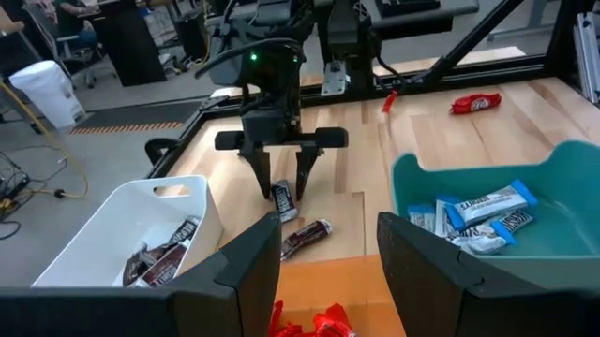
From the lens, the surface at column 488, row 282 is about 5.9 centimeters away.
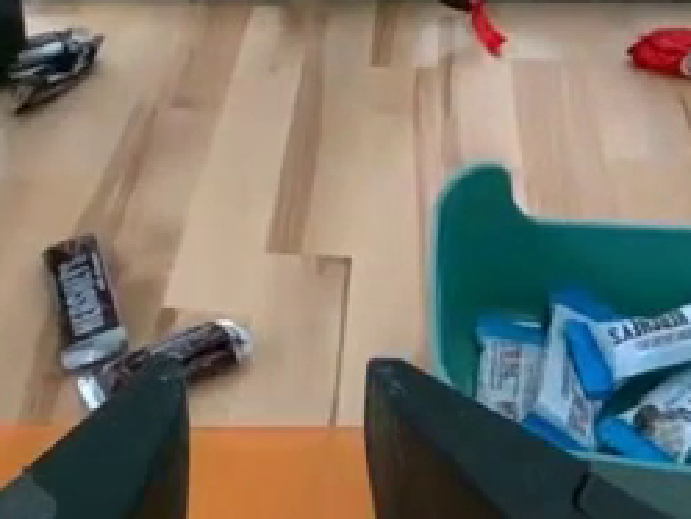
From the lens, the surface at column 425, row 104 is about 55.5 centimeters away.
